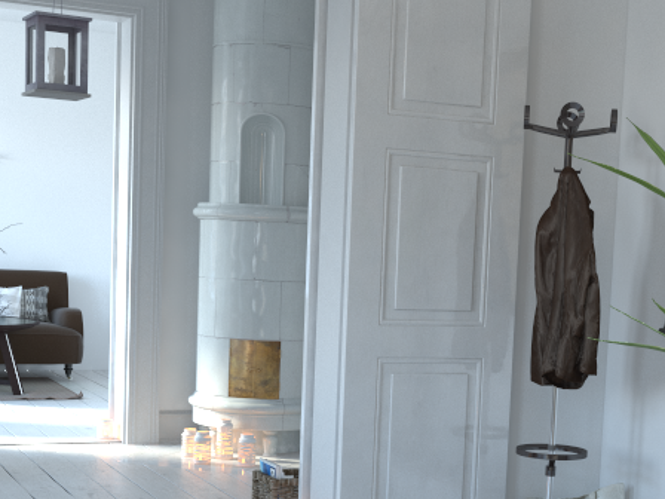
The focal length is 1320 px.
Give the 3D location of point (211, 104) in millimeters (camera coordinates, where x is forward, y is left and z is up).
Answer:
(7365, 648, 775)

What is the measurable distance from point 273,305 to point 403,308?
2530 millimetres

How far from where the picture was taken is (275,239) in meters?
7.06

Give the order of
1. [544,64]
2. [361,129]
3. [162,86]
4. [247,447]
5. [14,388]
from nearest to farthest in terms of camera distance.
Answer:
[361,129] → [544,64] → [247,447] → [162,86] → [14,388]

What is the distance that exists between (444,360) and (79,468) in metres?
2.58

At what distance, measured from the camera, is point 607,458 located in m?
4.99

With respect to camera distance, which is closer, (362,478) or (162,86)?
(362,478)

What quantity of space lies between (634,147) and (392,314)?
116 centimetres

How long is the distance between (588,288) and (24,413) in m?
5.04

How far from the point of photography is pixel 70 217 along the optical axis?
11268mm

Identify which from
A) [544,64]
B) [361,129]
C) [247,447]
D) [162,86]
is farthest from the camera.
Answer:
[162,86]

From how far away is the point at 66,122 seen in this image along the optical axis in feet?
36.9

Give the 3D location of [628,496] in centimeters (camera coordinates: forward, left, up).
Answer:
(485, -112, -93)

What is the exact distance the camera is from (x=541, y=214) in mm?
4898

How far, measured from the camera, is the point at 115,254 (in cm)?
763

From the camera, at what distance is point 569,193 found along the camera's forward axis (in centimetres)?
445

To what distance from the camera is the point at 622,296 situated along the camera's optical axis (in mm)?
4957

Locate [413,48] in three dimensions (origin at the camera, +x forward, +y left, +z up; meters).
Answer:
(4.59, -0.28, 0.68)

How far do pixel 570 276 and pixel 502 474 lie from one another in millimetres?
835

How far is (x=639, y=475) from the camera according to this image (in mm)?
4794

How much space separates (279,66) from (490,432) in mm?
2996

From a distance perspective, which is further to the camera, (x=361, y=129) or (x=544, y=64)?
(x=544, y=64)

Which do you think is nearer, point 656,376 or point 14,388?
point 656,376
